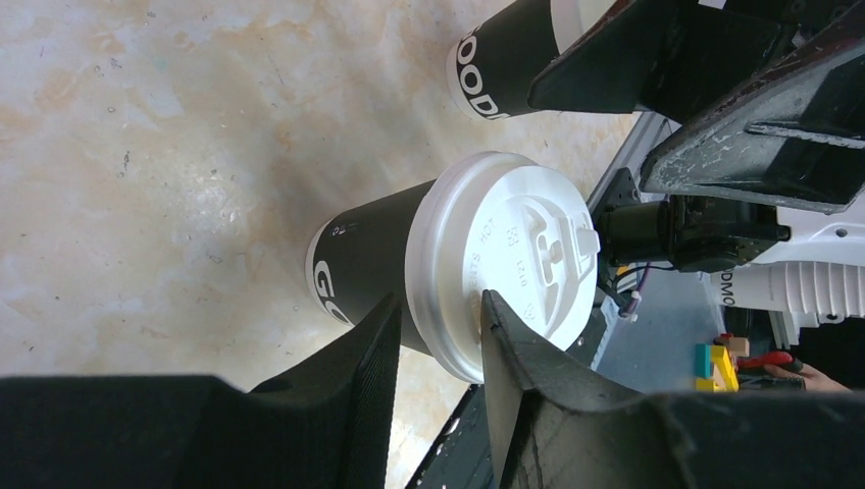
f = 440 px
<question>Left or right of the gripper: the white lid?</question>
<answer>right</answer>
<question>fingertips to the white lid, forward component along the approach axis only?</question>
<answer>2.2 cm</answer>
